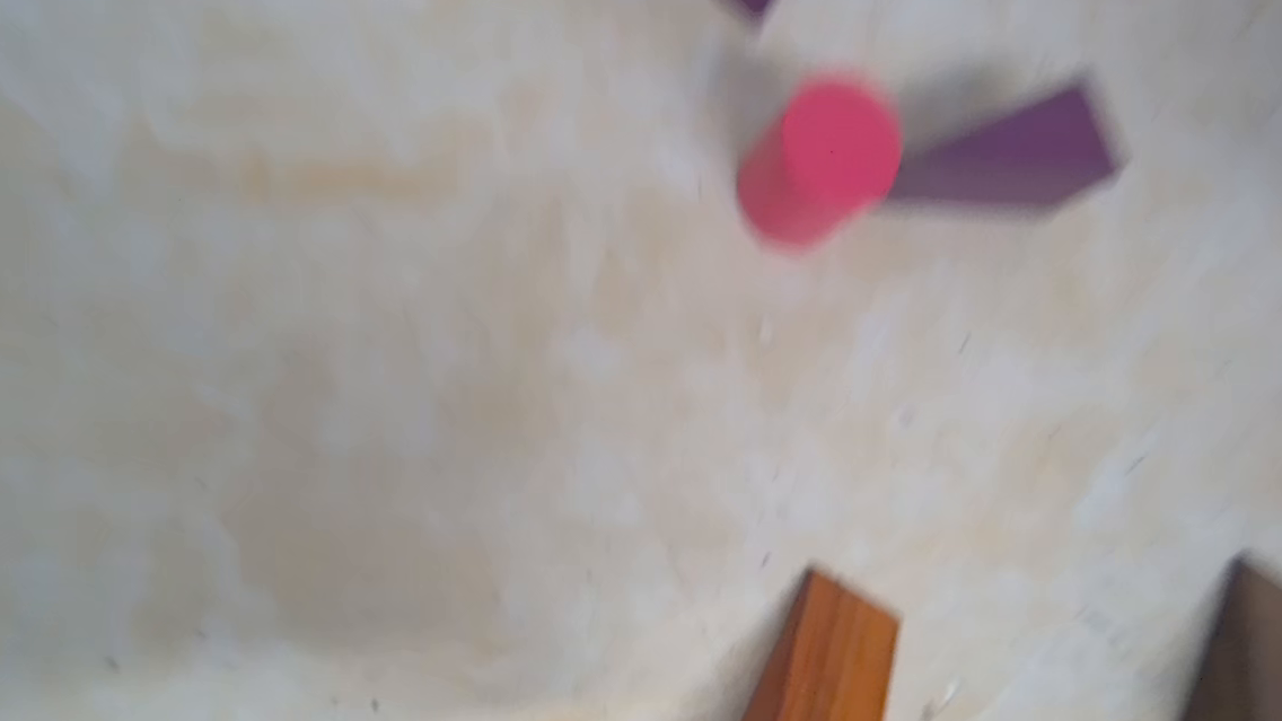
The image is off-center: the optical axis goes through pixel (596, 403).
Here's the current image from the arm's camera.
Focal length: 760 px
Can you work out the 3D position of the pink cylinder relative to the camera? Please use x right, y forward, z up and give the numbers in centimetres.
(4.2, 17.0, 5.8)
